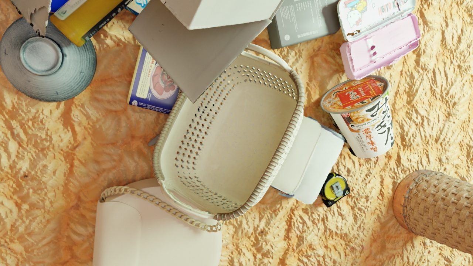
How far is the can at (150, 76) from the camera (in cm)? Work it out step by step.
Edge pixels: (143, 48), (129, 104)
Real span ≈ 9.5 cm
Span in the image = √((143 − 129)² + (104 − 48)²) = 58 px
Focal length ≈ 340 px
Distance = focal length × real span / span in the image = 340 × 9.5 / 58 = 55.7 cm
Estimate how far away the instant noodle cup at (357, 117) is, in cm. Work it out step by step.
Edge pixels: (365, 76), (365, 158)
Real span ≈ 15.6 cm
Span in the image = 158 − 76 = 82 px
Distance = focal length × real span / span in the image = 340 × 15.6 / 82 = 64.7 cm
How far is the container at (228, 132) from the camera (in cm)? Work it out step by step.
Edge pixels: (269, 50), (188, 215)
Real span ≈ 28.3 cm
Span in the image = √((269 − 188)² + (215 − 50)²) = 184 px
Distance = focal length × real span / span in the image = 340 × 28.3 / 184 = 52.3 cm
